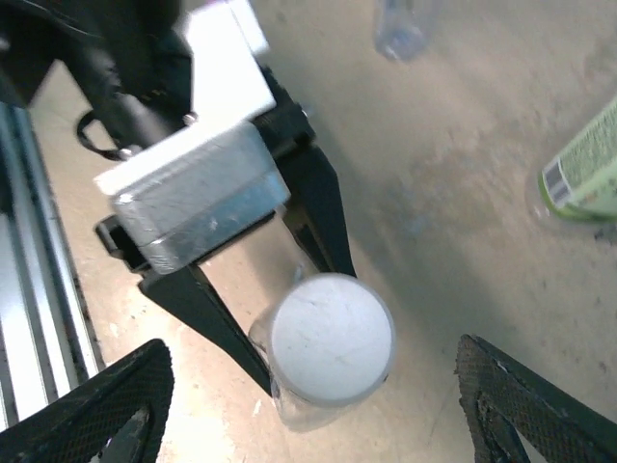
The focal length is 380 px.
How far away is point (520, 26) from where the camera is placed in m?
0.364

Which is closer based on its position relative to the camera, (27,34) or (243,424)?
(27,34)

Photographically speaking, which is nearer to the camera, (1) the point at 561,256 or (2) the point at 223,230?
(2) the point at 223,230

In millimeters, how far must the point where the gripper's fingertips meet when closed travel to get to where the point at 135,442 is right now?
44

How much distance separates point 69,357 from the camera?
285mm

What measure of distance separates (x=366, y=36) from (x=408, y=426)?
0.347 meters

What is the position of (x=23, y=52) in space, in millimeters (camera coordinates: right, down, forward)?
(-128, -79, 168)

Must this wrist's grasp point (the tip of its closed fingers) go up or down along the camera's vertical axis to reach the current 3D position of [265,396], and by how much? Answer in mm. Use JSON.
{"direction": "down", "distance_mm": 83}

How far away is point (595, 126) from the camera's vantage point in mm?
211

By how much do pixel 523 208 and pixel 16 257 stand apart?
0.419 metres

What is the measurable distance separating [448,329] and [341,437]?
4.10 inches

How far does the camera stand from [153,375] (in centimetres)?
8.5

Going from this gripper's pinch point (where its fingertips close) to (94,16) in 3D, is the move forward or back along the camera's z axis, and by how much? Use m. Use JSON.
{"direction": "forward", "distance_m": 0.037}

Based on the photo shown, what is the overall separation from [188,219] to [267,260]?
0.204 m

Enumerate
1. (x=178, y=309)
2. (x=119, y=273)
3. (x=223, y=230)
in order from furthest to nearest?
(x=119, y=273) > (x=178, y=309) > (x=223, y=230)

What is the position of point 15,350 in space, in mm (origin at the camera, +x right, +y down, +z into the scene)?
(-224, 93, 285)

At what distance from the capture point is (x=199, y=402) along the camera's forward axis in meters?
0.262

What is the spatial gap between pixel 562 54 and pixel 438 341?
294 millimetres

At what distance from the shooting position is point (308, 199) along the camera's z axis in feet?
0.548

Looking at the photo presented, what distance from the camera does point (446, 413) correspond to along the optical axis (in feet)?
0.815

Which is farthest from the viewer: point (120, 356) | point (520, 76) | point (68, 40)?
point (520, 76)

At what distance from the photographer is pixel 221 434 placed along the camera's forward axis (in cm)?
25.4

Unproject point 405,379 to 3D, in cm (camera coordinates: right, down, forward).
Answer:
(6.6, 10.3, 25.8)

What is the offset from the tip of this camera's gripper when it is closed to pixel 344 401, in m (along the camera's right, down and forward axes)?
(0.009, 0.017, 0.012)

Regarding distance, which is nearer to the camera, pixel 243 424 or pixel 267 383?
pixel 267 383

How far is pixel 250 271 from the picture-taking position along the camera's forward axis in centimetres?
29.4

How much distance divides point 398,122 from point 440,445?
25.1 centimetres
